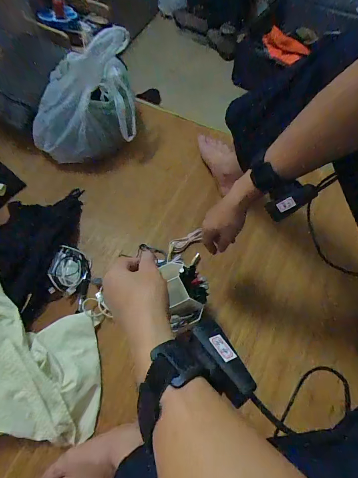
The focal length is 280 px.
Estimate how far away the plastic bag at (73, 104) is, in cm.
71.6
